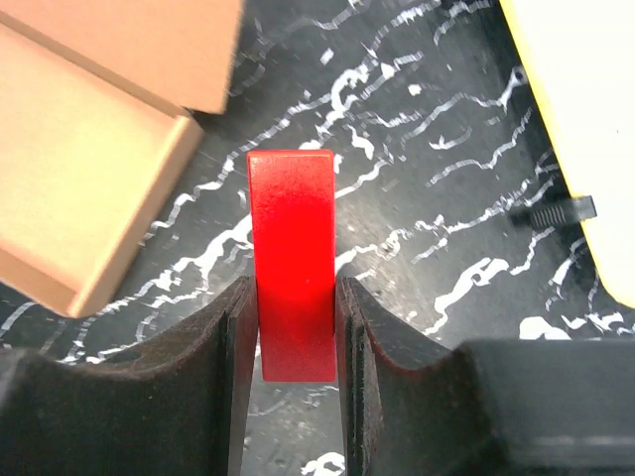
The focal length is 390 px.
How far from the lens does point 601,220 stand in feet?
0.68

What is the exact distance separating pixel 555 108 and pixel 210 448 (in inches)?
9.23

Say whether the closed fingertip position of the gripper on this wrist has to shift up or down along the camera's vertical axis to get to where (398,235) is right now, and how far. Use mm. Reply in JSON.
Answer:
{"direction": "up", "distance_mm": 21}

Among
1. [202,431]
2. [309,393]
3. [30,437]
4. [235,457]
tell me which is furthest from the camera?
[309,393]

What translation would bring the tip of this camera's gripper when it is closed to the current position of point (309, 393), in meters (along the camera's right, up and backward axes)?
(0.002, -0.078, -0.093)

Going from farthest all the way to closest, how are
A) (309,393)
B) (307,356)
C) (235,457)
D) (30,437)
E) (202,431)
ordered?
(309,393), (307,356), (235,457), (202,431), (30,437)

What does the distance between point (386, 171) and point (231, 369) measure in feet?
0.58

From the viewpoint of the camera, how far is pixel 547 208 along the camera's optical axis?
21.3 centimetres

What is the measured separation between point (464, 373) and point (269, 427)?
234 millimetres

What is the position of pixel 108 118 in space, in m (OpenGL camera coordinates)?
(-0.136, 0.080, -0.251)

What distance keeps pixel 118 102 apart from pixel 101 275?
11.4 cm

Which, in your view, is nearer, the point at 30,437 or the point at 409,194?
the point at 30,437

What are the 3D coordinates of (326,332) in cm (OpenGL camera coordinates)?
(0.3, -3.3, -14.2)

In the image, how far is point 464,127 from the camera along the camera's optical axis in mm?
244

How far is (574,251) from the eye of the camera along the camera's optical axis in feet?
0.79

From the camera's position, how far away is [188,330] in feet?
0.30

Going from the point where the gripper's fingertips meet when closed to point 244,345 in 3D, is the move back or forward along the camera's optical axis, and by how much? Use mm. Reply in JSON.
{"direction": "back", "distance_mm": 34}

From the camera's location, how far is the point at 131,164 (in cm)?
25.0

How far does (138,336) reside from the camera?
24.7 centimetres

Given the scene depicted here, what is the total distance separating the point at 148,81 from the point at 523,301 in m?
0.26

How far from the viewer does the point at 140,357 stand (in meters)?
0.07

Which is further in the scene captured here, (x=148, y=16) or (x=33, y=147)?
(x=33, y=147)

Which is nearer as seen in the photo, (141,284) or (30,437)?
(30,437)

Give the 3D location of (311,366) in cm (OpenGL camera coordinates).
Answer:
(-0.3, -4.7, -14.6)

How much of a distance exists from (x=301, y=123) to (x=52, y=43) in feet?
0.52

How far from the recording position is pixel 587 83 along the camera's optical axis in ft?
0.68

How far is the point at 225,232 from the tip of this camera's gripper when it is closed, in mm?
112
